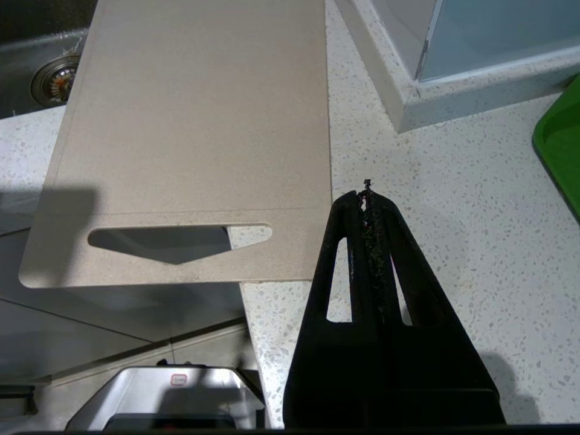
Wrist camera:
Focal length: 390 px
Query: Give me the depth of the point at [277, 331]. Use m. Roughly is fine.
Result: Looks like 0.29m.
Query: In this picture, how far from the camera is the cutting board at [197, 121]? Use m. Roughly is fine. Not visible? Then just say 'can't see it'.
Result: That's 0.37m.
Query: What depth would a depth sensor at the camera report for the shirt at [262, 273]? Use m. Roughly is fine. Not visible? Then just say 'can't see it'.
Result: can't see it
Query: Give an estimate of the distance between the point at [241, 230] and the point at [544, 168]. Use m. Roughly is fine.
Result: Roughly 0.27m in a straight line.
